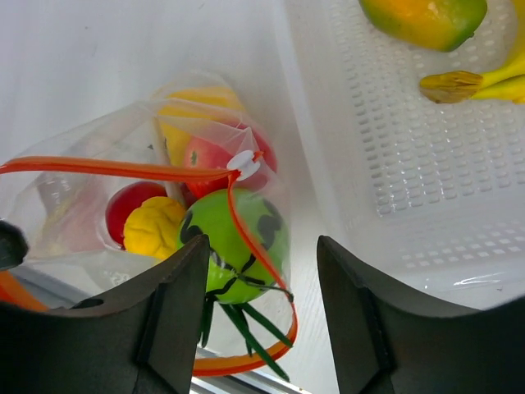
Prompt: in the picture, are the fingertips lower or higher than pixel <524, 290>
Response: higher

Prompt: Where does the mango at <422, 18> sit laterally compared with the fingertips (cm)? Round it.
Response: 13 cm right

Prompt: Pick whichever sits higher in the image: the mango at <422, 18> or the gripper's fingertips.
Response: the mango at <422, 18>

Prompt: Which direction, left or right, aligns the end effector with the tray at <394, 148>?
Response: right

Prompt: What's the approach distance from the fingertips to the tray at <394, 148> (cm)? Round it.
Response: roughly 17 cm

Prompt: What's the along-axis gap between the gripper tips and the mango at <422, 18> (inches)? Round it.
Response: roughly 8 in

